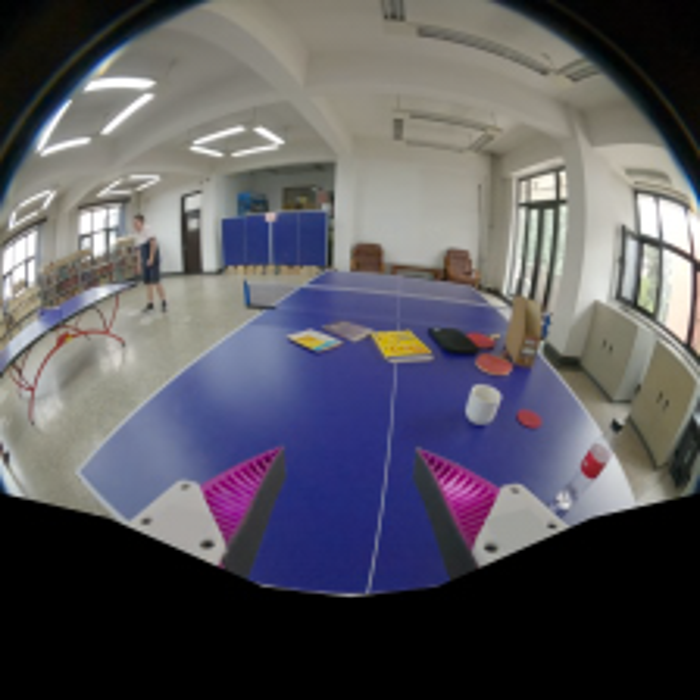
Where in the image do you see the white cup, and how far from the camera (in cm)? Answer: x=485, y=404, 64.6 centimetres
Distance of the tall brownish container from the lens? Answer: Approximately 108.4 centimetres.
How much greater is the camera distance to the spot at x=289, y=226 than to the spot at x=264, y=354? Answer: Approximately 504.2 centimetres.
